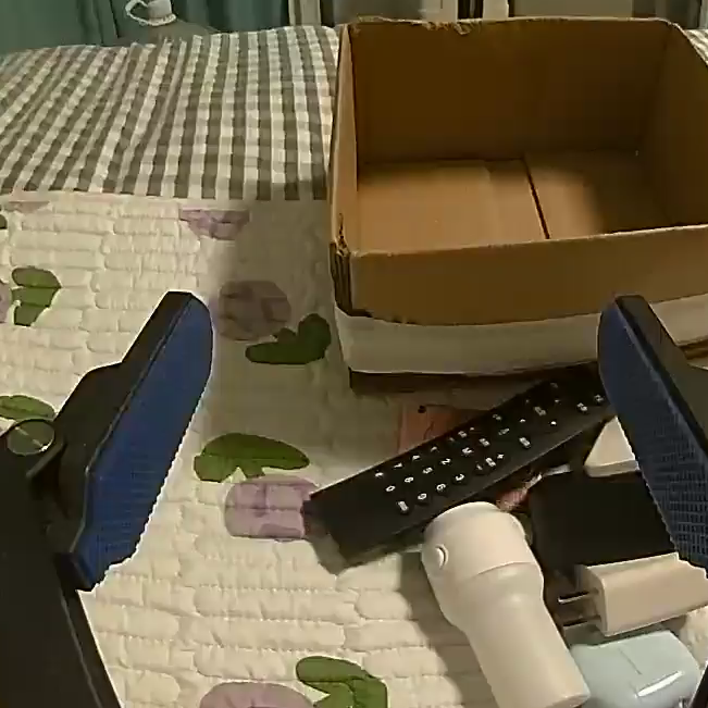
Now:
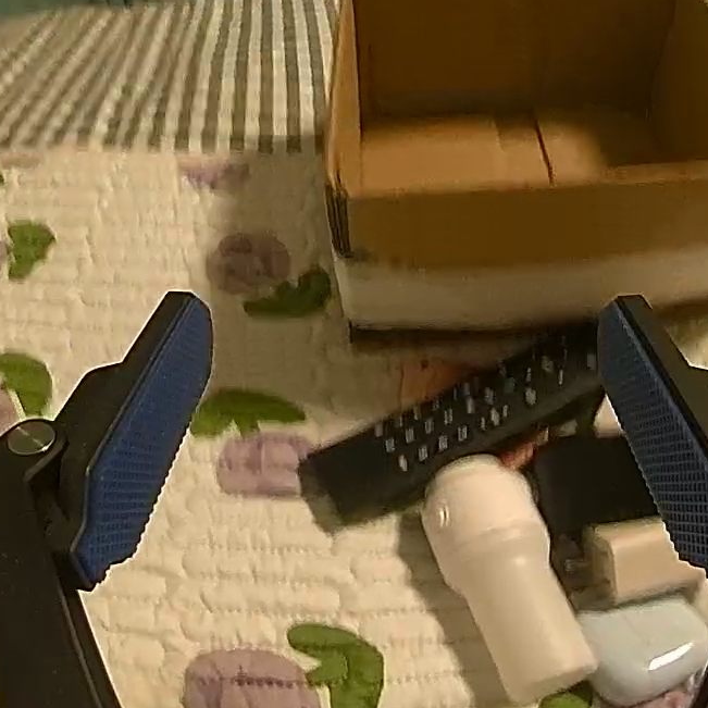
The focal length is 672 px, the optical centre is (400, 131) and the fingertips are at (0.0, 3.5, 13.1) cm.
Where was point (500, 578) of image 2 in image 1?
[496, 615]
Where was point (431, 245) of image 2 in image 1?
[427, 299]
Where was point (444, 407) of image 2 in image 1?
[441, 453]
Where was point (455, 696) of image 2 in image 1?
out of view
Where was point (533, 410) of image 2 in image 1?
[527, 453]
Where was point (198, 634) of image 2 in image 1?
[211, 670]
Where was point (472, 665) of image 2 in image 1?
[471, 696]
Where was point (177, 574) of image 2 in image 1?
[190, 613]
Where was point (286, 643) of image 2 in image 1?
[295, 677]
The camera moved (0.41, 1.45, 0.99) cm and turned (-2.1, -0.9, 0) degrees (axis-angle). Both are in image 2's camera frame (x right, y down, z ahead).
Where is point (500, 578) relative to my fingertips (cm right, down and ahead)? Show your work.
Same point in image 1: (496, 615)
Lens distortion: too large to triangulate
Depth by eye ≈ 19.1 cm
Right of the camera ≈ 3.4 cm
Down from the camera ≈ 15.3 cm
Offset = (right, down, depth) - fingertips = (3.4, 15.3, 19.1) - (0.0, 3.5, 13.1) = (3.4, 11.8, 6.0) cm
Between the fingers? no
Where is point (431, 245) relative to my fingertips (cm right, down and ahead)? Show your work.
Same point in image 1: (427, 299)
Lens distortion: too large to triangulate
Depth by eye ≈ 26.1 cm
Right of the camera = (x - centre x) × depth / focal length = (431 - 400) × 26.1 / 672 = 1.2 cm
Down from the camera = (y - centre y) × depth / focal length = (245 - 131) × 26.1 / 672 = 4.4 cm
Offset = (right, down, depth) - fingertips = (1.2, 4.4, 26.1) - (0.0, 3.5, 13.1) = (1.2, 0.9, 13.0) cm
Between the fingers? no
